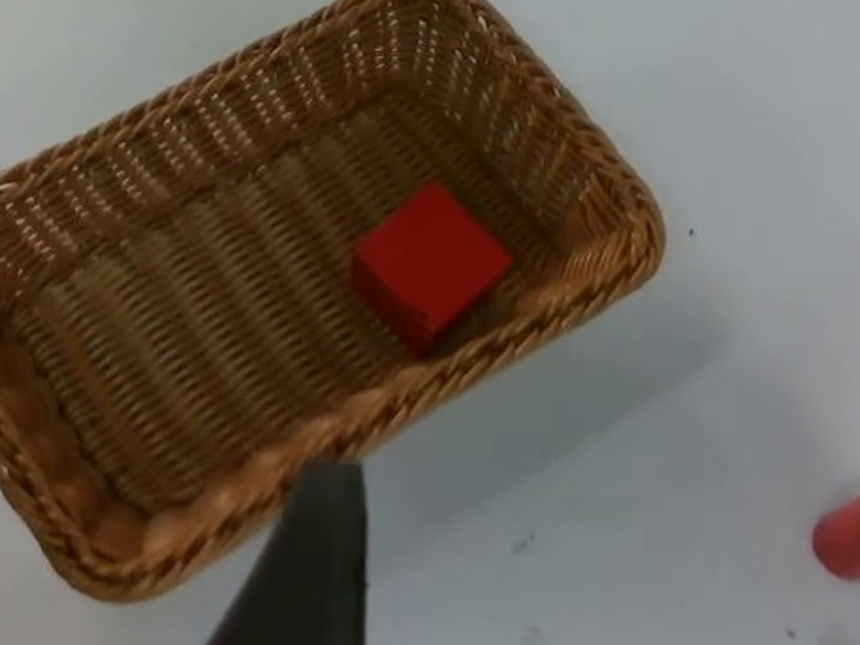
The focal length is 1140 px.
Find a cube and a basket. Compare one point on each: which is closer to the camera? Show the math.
Cube: at (430, 264), depth ≈ 48.8 cm
Basket: at (277, 55), depth ≈ 53.8 cm
Compare the depths: 48.8 < 53.8
Closer: cube
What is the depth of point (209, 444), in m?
0.505
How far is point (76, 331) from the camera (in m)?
0.529
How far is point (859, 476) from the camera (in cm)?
51.4
